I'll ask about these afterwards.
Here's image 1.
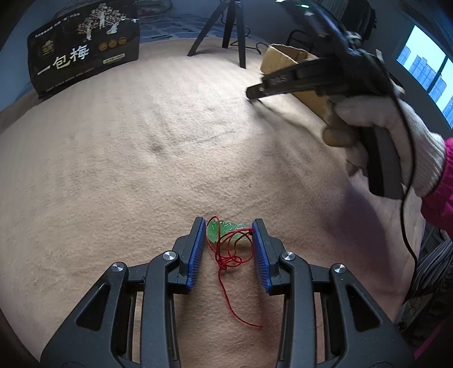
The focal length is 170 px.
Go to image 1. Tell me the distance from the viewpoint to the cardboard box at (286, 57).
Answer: 8.9 in
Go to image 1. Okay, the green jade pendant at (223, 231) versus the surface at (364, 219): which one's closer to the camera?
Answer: the green jade pendant at (223, 231)
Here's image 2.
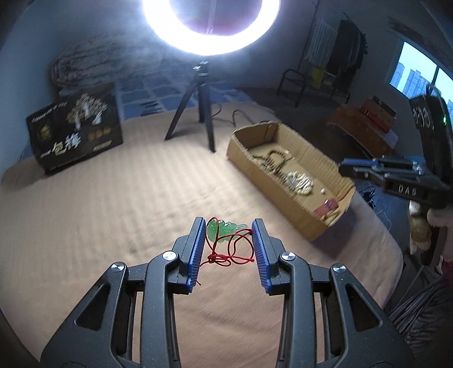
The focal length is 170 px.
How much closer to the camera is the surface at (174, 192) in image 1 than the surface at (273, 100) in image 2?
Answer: 59.3 in
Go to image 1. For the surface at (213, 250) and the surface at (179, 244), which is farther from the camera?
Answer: the surface at (213, 250)
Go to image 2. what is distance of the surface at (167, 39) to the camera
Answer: 8.7 in
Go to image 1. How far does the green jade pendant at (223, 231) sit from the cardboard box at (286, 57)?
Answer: 11.0 in
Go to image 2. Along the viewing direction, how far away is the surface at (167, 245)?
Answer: 9.2 in
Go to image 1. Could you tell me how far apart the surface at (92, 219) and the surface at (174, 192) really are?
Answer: 2.9 in
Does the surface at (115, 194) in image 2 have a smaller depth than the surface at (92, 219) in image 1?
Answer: no
